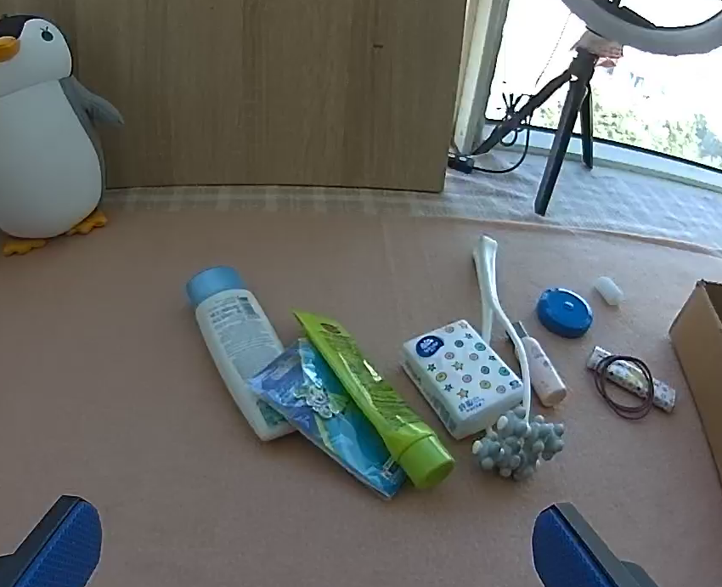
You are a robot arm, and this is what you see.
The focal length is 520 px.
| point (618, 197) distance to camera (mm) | 634 |
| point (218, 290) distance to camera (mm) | 365 |
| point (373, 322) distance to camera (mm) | 401 |
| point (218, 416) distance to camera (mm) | 320 |
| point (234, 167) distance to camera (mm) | 523 |
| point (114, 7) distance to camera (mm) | 415 |
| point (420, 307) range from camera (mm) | 418 |
